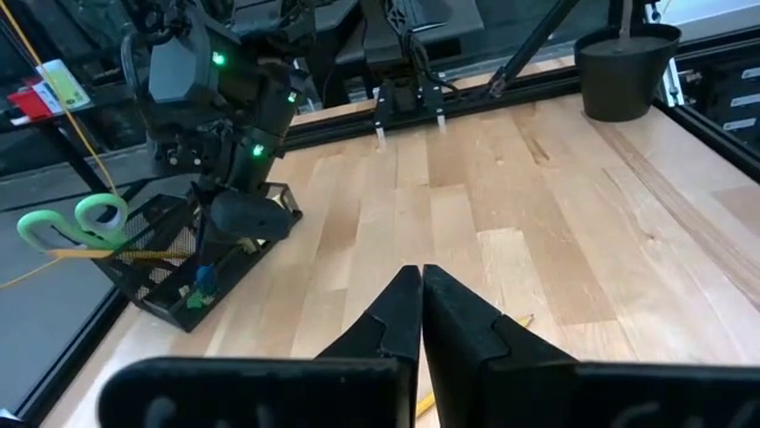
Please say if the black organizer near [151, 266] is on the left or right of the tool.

left

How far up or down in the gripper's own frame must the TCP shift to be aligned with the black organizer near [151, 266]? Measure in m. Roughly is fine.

down by 0.14

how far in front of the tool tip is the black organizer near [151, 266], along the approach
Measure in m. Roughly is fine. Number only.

0.28

